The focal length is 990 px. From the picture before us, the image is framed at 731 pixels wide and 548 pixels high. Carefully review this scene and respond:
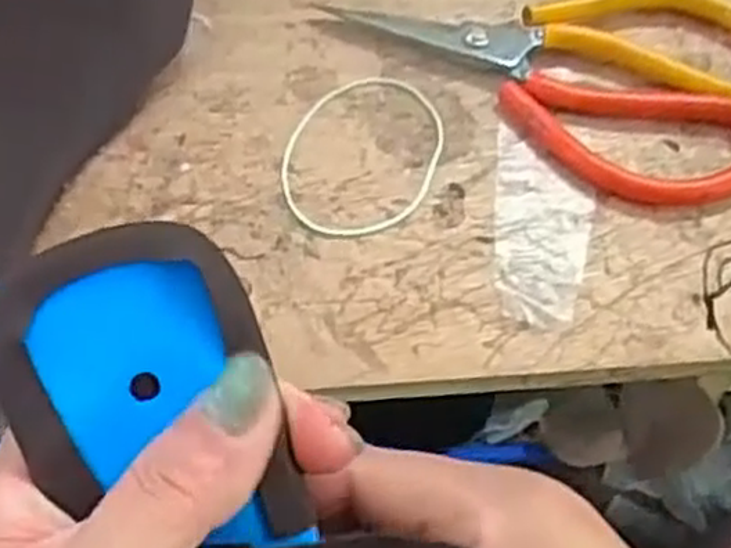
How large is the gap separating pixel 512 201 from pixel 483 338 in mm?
60

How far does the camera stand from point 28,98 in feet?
1.330

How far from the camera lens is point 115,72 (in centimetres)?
41.6

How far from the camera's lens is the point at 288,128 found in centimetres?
40.7

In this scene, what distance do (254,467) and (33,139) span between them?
0.805 feet

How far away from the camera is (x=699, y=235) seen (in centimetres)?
37.6

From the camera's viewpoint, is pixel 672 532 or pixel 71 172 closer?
pixel 71 172

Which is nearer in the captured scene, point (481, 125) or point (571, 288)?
point (571, 288)

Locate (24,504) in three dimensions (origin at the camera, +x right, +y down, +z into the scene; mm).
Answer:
(-72, 48, 204)

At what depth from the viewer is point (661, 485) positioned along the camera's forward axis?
1061 mm

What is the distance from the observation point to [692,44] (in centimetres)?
42.2

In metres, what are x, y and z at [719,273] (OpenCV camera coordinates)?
(0.130, 0.000, 0.367)

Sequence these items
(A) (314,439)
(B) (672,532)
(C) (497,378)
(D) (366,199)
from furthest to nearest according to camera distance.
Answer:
1. (B) (672,532)
2. (D) (366,199)
3. (C) (497,378)
4. (A) (314,439)

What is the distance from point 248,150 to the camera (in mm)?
401

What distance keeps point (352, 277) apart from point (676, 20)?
186mm

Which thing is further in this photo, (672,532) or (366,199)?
(672,532)

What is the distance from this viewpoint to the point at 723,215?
14.99 inches

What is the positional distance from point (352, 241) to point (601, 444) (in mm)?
558

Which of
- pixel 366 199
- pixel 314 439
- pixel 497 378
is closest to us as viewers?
pixel 314 439

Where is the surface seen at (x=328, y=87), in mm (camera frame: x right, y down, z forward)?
(-16, -79, 417)

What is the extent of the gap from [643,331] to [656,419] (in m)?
0.532

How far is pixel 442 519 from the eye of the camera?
22.8 centimetres

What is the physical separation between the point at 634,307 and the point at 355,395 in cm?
10.6
